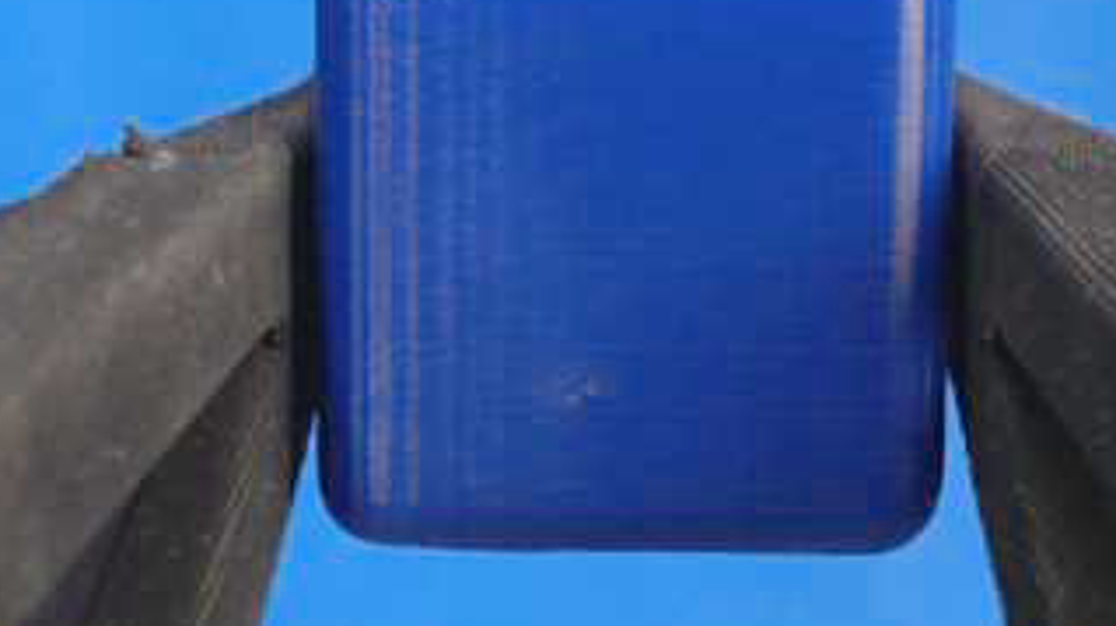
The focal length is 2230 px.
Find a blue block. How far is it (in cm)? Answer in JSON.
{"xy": [638, 131], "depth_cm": 13.5}
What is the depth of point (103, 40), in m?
0.397
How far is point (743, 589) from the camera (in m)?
0.400
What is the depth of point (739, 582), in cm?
40.0
